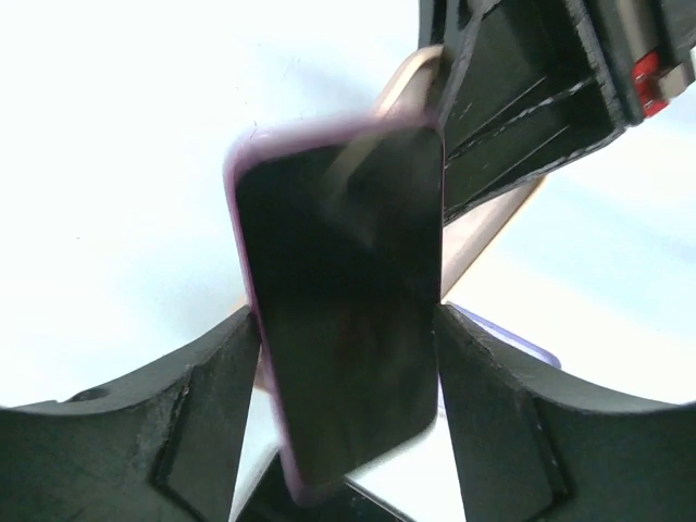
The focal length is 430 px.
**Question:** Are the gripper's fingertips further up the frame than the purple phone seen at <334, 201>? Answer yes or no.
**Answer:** no

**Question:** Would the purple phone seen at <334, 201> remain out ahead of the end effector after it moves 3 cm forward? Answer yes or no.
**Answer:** no

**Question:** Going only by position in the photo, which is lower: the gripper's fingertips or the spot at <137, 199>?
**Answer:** the gripper's fingertips

